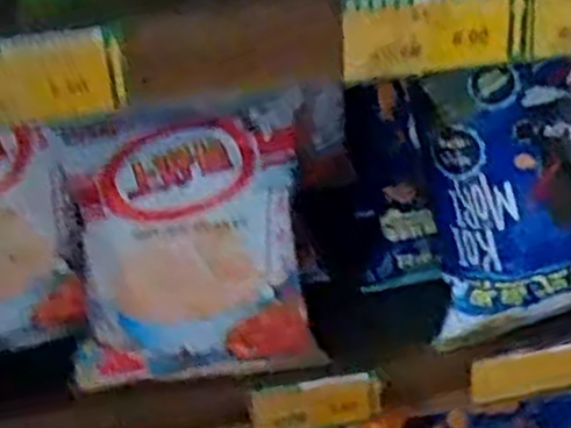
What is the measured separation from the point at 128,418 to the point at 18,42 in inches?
11.54

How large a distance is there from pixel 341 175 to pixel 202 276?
21.1 centimetres

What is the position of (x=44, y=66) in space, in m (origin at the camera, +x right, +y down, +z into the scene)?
(-0.109, -0.067, 0.385)

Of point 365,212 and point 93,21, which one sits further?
point 365,212

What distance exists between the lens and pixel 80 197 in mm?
532

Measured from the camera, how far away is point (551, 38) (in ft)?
1.383

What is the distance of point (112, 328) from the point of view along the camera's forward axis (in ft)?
1.761

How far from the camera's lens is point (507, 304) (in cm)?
55.5

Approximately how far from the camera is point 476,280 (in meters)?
0.558

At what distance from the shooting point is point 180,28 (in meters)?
0.393

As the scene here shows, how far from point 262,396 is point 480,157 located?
21.3cm

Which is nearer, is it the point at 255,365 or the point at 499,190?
the point at 499,190

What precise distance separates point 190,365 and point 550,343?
9.50 inches

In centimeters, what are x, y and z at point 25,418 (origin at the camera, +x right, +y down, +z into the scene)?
(-17.1, 13.4, 56.6)

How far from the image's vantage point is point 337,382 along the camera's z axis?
0.590 meters

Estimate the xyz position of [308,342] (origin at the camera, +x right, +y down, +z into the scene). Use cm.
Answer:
(1.5, 8.5, 58.2)

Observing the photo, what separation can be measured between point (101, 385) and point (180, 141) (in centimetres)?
17.0

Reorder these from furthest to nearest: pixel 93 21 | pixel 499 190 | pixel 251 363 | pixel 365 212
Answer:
1. pixel 365 212
2. pixel 251 363
3. pixel 499 190
4. pixel 93 21

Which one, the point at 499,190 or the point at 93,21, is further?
the point at 499,190

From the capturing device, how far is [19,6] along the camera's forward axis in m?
0.376

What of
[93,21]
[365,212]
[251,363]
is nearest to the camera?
[93,21]

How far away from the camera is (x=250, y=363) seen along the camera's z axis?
57.7 cm

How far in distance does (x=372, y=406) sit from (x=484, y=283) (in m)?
0.115
